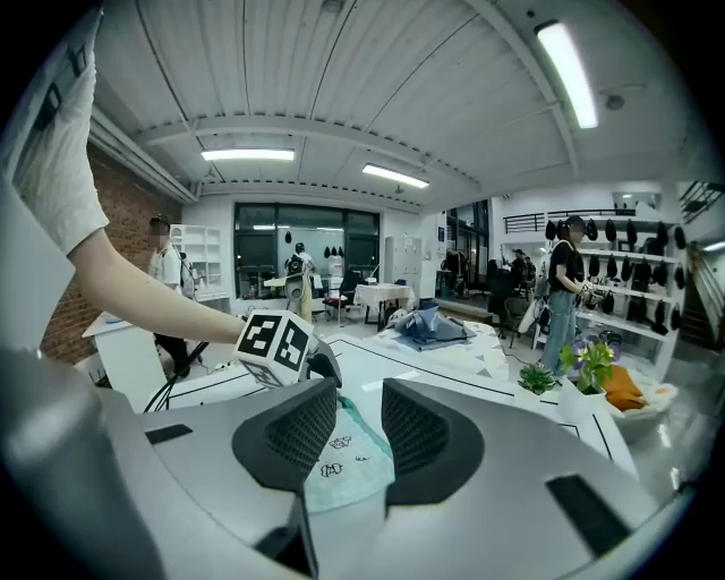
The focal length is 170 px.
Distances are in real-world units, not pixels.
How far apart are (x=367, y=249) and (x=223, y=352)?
11.855 feet

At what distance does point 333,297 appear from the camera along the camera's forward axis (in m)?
3.147

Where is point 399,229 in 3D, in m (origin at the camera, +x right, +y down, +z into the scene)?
(1.026, -1.644, 4.059)

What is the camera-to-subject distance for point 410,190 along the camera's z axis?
3355 millimetres

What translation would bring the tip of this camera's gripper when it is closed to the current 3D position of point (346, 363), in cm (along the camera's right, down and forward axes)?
(-2.5, 12.8, 33.0)

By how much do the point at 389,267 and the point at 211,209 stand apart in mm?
4048

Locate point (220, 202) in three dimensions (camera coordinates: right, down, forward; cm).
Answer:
(-278.3, -187.9, 264.9)

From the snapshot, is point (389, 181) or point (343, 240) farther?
point (343, 240)

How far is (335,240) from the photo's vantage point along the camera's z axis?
3.902 m

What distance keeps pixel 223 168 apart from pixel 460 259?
5.861 meters

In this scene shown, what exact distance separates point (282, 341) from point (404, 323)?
0.820 meters

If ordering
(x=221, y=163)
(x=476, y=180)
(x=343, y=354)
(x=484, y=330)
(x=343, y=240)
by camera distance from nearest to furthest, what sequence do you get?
(x=343, y=354), (x=484, y=330), (x=221, y=163), (x=476, y=180), (x=343, y=240)

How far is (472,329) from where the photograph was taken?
998 millimetres

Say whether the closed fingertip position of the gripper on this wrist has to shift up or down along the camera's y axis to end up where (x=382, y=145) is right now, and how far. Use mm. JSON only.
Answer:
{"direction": "up", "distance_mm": 2035}

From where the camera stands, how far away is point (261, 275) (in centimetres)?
343.1

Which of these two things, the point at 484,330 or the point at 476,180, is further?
the point at 476,180

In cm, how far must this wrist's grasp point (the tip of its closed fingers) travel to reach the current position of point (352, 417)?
22.1

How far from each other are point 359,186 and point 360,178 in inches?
13.10

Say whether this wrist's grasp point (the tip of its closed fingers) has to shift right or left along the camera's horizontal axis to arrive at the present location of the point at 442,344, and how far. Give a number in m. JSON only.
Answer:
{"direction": "right", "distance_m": 0.428}

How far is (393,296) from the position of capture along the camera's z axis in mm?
2621

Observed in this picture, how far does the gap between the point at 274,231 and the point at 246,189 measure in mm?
1052

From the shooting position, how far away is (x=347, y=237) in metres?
3.952

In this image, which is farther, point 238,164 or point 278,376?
point 238,164

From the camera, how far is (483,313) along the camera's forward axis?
2.824 metres

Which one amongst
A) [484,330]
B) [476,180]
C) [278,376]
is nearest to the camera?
[278,376]

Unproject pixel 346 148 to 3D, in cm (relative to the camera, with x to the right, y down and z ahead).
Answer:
(-18.0, -215.9, 207.2)

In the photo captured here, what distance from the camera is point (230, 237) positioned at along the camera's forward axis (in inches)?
111.41
